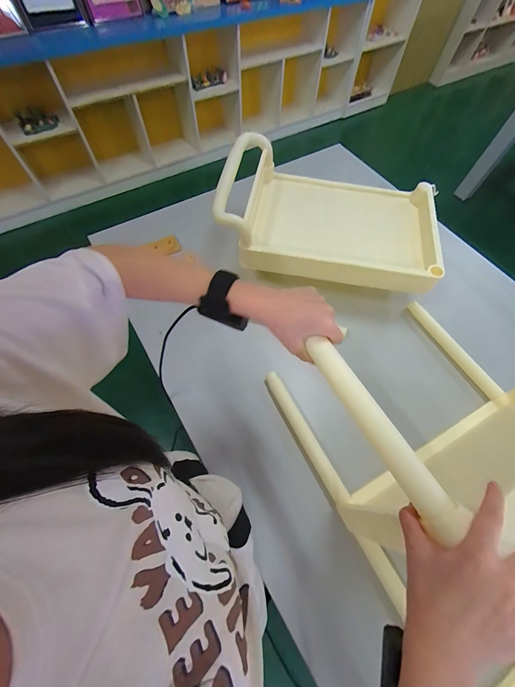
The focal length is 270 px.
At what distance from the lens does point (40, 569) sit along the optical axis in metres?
0.13

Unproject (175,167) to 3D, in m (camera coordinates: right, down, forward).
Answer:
(-0.675, -1.446, 2.234)

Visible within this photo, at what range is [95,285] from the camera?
0.29 metres

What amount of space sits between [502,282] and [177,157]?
2.36 meters

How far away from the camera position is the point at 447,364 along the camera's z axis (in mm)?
698

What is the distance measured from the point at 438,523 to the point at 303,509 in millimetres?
389

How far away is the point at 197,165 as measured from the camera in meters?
2.26

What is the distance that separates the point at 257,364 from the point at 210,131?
7.744 ft

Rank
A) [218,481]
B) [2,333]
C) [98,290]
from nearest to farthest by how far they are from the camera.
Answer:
[2,333], [98,290], [218,481]

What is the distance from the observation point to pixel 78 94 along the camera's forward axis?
5.761 ft

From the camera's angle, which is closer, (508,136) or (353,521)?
(353,521)

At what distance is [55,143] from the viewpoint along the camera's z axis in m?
1.73

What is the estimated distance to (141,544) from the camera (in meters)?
0.19

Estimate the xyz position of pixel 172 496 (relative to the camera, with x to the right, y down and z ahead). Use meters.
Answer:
(-0.077, 0.137, 0.244)

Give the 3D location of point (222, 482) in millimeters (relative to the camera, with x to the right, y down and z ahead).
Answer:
(-58, 225, 440)

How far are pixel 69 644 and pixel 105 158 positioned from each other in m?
2.61

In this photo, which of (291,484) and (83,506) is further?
(291,484)

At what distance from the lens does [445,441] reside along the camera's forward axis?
0.58m

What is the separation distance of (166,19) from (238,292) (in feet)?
7.49

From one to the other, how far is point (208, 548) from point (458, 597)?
0.20 metres

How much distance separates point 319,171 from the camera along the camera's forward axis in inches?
40.64

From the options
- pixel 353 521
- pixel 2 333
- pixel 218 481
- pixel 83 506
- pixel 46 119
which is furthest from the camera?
pixel 46 119
